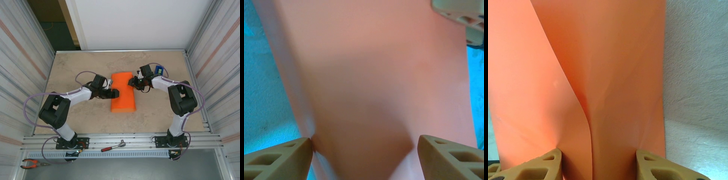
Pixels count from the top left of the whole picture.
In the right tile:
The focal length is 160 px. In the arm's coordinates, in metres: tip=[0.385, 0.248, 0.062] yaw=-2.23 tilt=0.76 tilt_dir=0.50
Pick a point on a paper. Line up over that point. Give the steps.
Paper: pixel (593, 83)
Where the gripper would land: (601, 158)
Error right in the picture: about 0.004 m
Error up in the picture: about 0.044 m
Picture right, in the arm's axes = (cos(yaw), sin(yaw)) = (cos(-2.23), sin(-2.23)) = (-0.612, -0.790)
Picture up, in the arm's axes = (-sin(yaw), cos(yaw)) = (0.790, -0.612)
Move = error right * picture right + error up * picture up = 0.004 * (-0.612, -0.790) + 0.044 * (0.790, -0.612) = (0.032, -0.030) m
New position = tip + move = (0.385, 0.248) + (0.032, -0.030) = (0.417, 0.218) m
Length of the move = sqrt(0.032^2 + (-0.030)^2) = 0.044 m
Lined up before the move (within 0.02 m)? 0.044 >= 0.02, so no
